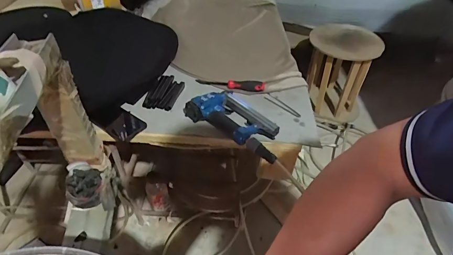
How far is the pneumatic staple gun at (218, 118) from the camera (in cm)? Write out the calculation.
Edge pixels: (183, 108), (276, 158)
Actual span across the view ≈ 25.7 cm
Span in pixels = √((276 - 183)² + (158 - 108)²) = 106 px
Focal length ≈ 310 px
Depth = focal length · actual span / span in pixels = 310 · 25.7 / 106 = 75.2 cm
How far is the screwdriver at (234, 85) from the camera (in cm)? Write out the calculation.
Edge pixels: (196, 81), (265, 83)
Actual span across the view ≈ 19.6 cm
Span in pixels = √((265 - 196)² + (83 - 81)²) = 69 px
Depth = focal length · actual span / span in pixels = 310 · 19.6 / 69 = 88.1 cm
